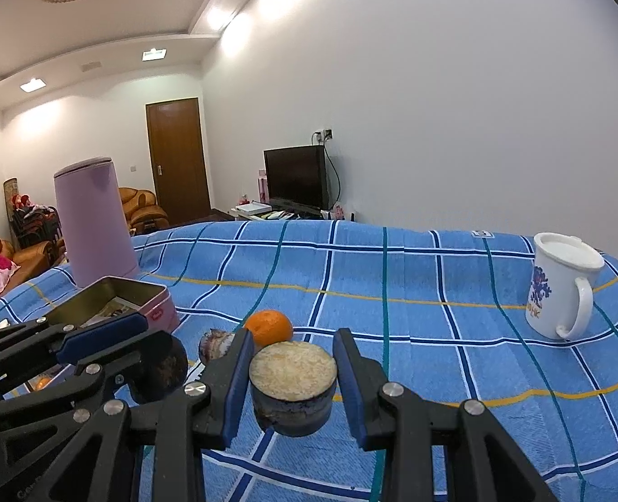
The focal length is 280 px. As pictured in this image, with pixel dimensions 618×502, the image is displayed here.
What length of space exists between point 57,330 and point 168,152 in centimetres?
460.2

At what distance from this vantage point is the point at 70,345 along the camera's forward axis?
96 mm

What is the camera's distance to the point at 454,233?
36.6 cm

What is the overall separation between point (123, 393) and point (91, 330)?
114 millimetres

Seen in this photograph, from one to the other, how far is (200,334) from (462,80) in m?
1.416

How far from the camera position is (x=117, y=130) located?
10.678 ft

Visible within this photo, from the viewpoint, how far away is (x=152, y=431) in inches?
2.27

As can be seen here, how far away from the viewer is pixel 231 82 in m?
2.900

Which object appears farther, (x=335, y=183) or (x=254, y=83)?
(x=254, y=83)

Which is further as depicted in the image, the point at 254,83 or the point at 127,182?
the point at 127,182

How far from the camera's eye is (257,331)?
0.237m

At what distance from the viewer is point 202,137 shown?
412.0cm

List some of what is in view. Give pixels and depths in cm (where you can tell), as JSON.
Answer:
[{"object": "white printed mug", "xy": [560, 288]}, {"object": "counter", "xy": [424, 297], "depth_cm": 32.5}, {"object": "tall pink jug", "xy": [96, 220], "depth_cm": 36.0}]

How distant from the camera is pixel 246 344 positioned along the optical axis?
0.104 meters

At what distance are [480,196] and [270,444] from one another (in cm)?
131.6

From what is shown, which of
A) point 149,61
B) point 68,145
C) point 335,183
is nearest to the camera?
point 335,183

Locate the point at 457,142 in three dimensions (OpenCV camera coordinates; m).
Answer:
(0.714, -0.520, 1.119)

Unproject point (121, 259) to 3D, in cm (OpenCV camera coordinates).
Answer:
(-33.1, 1.1, 41.0)
